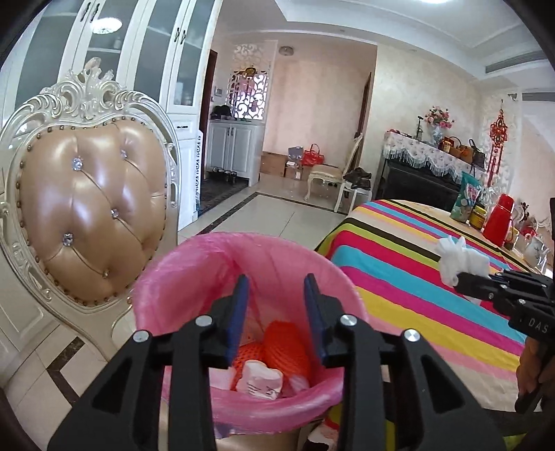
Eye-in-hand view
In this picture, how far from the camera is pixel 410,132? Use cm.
215.6 cm from the camera.
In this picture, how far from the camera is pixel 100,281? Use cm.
30.8 cm from the camera.
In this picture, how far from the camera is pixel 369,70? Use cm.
279.6 cm from the camera.
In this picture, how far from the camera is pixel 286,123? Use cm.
383.4 cm from the camera.
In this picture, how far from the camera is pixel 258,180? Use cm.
354.2 cm from the camera.
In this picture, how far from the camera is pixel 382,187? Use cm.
223.7 cm from the camera.
